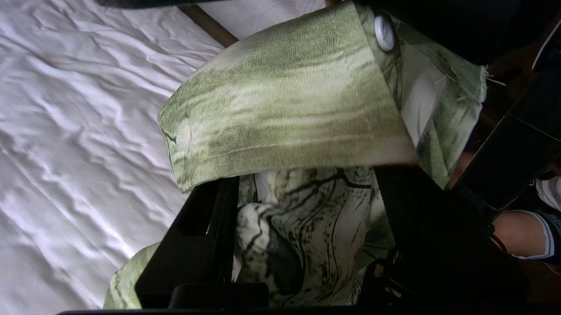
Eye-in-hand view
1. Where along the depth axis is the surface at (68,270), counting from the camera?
33 centimetres.
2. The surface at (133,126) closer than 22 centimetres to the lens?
No.
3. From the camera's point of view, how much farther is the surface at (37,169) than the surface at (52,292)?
7 centimetres.
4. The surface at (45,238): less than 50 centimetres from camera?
Yes.
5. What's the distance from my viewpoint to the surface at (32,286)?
31 centimetres.
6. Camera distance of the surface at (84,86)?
50 centimetres.
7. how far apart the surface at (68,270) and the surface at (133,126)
25 centimetres.
